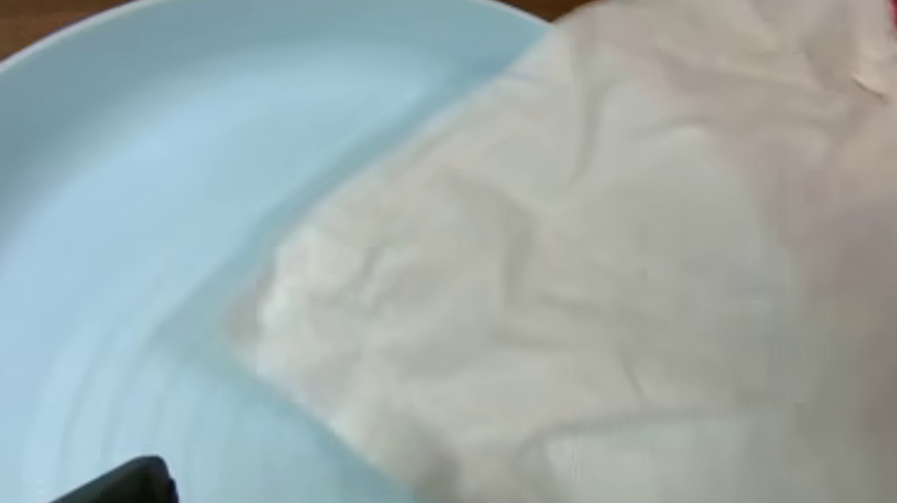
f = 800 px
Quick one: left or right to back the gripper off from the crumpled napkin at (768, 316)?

left

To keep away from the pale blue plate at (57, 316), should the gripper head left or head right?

right

